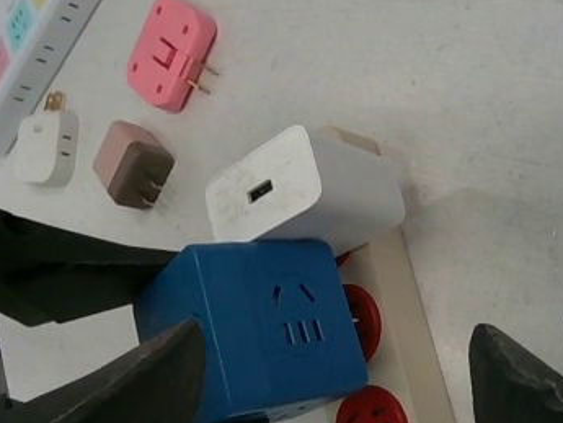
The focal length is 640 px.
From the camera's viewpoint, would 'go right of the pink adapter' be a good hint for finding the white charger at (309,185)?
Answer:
yes
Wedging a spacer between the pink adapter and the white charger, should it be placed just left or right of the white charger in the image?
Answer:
left
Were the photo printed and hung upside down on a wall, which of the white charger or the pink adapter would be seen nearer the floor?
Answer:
the pink adapter
